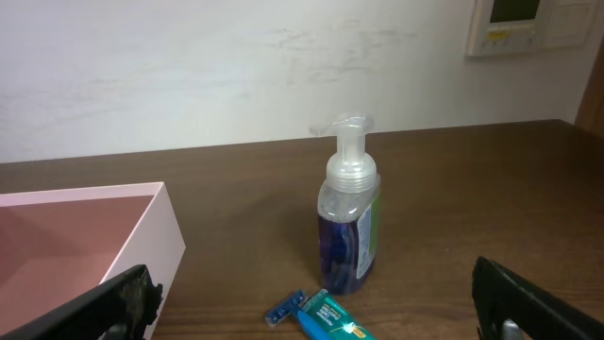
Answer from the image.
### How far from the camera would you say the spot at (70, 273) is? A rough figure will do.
13 inches

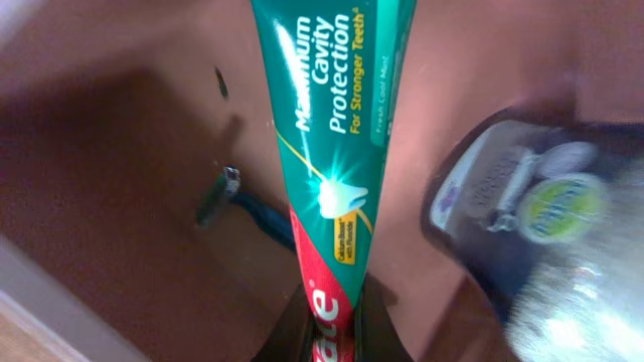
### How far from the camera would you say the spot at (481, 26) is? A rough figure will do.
6 inches

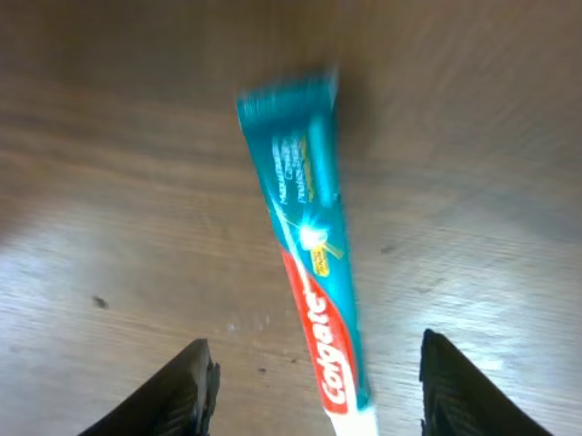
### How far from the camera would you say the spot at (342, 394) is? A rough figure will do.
6 inches

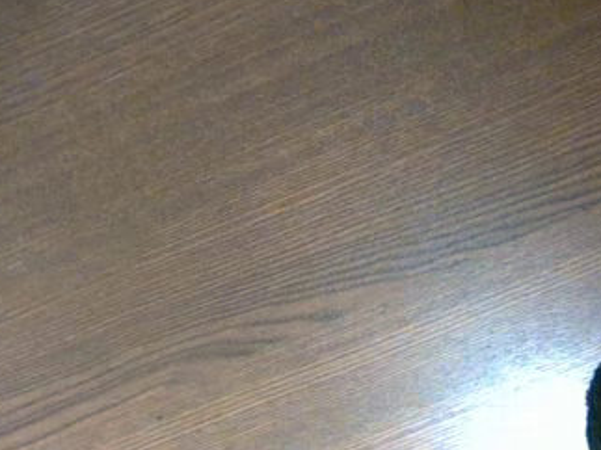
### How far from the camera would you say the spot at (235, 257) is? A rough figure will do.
13 inches

